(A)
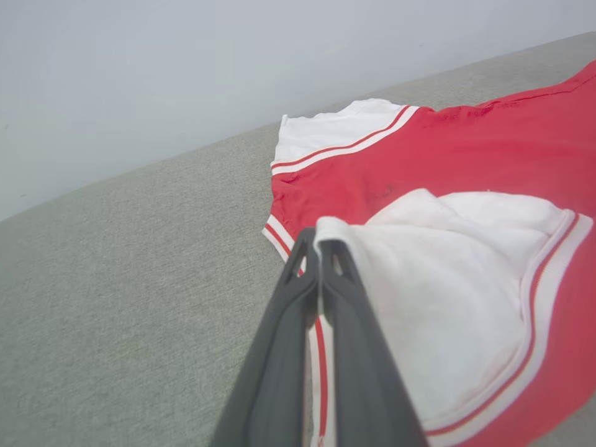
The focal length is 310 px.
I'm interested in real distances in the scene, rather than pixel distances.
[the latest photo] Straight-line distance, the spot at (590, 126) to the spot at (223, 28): 48 centimetres.
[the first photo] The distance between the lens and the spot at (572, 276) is 17 centimetres.
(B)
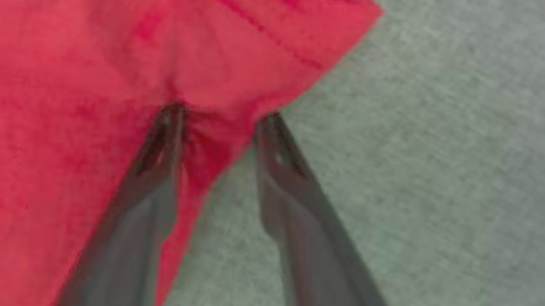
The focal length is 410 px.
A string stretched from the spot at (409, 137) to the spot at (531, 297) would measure 6 centimetres.
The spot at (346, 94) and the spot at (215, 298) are 6 centimetres apart.
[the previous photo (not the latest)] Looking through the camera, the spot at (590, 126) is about 25 centimetres away.
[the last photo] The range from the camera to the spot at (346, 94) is 9 centimetres.
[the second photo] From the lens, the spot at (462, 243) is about 11 centimetres away.
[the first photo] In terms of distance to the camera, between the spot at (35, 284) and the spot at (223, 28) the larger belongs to the spot at (223, 28).
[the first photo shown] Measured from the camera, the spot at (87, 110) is 48 centimetres away.
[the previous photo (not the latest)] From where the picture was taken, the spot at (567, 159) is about 23 centimetres away.
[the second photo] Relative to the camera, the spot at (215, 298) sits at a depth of 10 centimetres.
